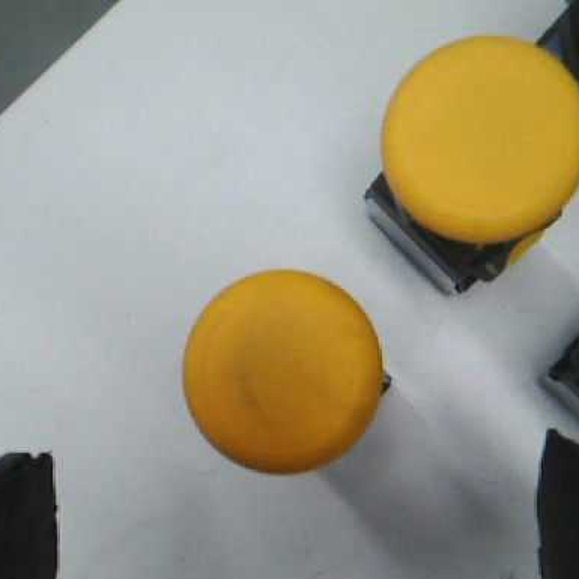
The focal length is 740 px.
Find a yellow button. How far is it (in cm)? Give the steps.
Location: (485, 142)
Endpoints: (487, 36), (487, 242)
Apparent span = 242 - 36 = 206 px
Actual span ≈ 3.8 cm
Depth = focal length * actual span / apparent span = 740 * 3.8 / 206 = 13.7 cm
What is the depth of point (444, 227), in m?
0.137
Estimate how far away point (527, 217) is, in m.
0.135
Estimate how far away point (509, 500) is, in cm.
20.2
